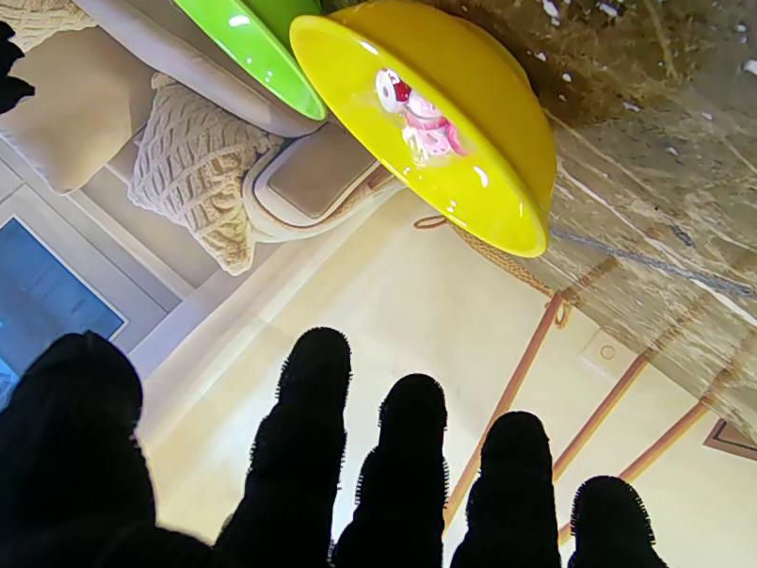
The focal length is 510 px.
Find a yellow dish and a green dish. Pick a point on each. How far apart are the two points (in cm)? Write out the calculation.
Yellow dish: pixel (441, 60), depth ~ 17.4 cm
Green dish: pixel (244, 8), depth ~ 24.2 cm
Difference across the image ~ 10.1 cm
Depth difference = 24.2 - 17.4 = 6.8 cm
Distance = sqrt(difference across the image**2 + depth difference**2) = sqrt(10.1**2 + 6.8**2) = 12.2 cm
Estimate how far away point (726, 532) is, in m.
0.50
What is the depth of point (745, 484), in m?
0.50
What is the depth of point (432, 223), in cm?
60.9
